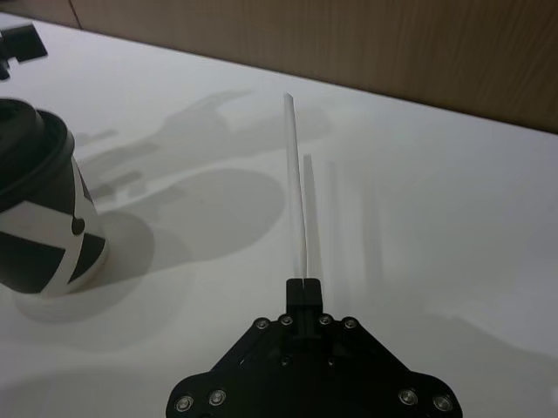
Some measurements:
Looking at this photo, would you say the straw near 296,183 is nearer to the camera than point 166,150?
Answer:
yes
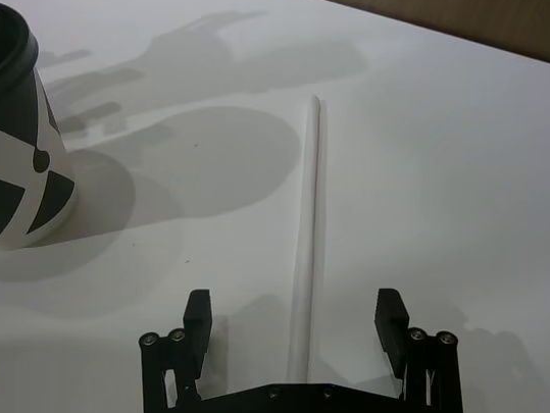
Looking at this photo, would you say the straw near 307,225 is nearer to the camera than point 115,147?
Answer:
yes
